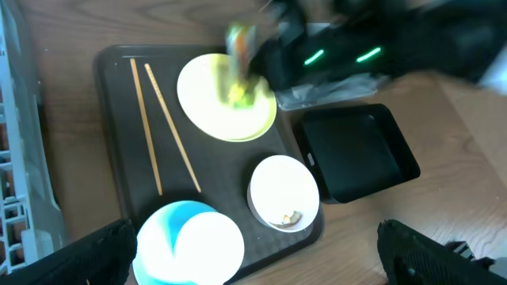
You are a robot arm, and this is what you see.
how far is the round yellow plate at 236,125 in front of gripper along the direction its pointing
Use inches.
14.1 in
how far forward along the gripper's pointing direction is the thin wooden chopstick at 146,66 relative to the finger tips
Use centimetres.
38.2 cm
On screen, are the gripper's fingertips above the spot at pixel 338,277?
Yes
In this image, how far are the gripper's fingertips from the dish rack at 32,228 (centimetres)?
23.1 cm
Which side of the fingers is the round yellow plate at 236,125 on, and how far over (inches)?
Left: 1.3 in
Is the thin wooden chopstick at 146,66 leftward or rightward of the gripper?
Left
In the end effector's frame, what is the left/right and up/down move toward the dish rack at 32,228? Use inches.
Left: 7.5 in / down: 3.6 in
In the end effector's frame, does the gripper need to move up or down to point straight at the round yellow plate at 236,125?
Down
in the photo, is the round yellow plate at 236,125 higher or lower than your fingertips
Higher
